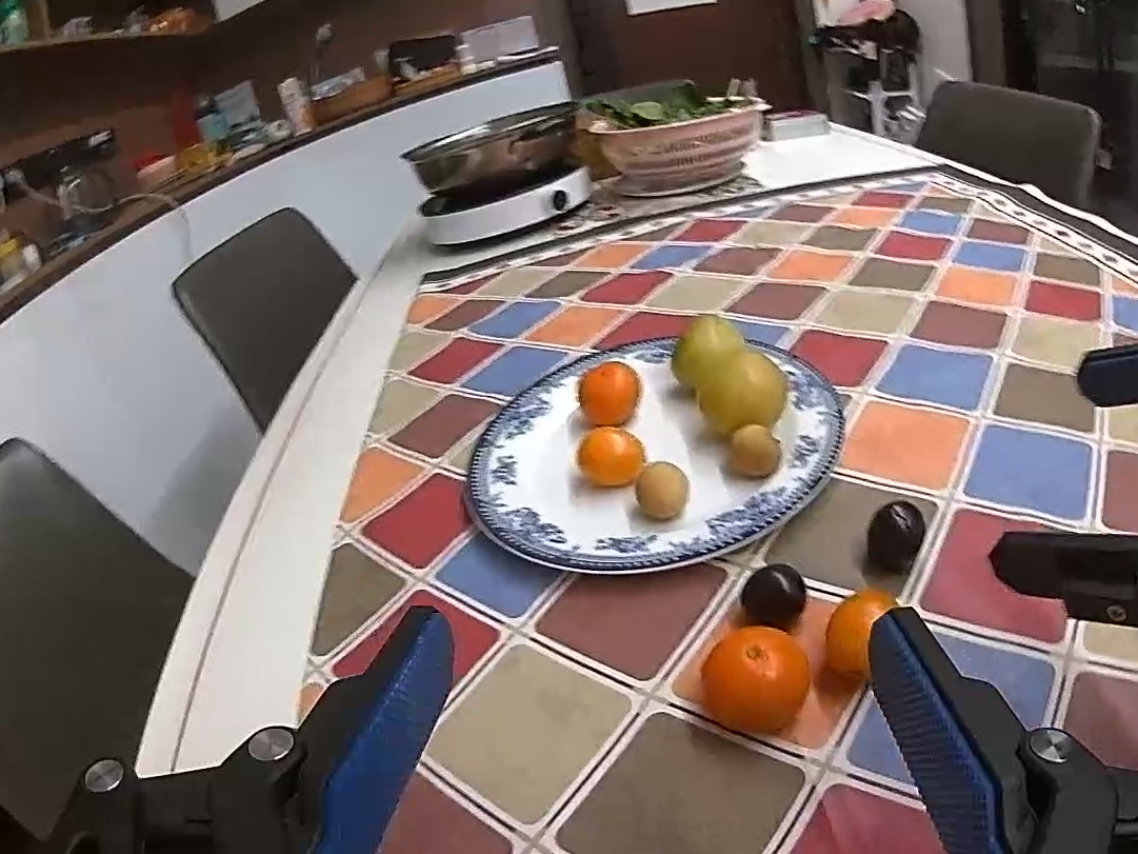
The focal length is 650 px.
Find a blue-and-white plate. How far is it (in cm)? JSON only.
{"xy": [531, 501], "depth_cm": 34.5}
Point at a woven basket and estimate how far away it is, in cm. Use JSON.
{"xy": [665, 159], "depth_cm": 78.0}
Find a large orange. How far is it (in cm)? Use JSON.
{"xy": [753, 673], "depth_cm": 21.0}
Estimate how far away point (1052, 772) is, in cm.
6.7
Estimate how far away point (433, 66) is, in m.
1.746
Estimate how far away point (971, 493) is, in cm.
29.7
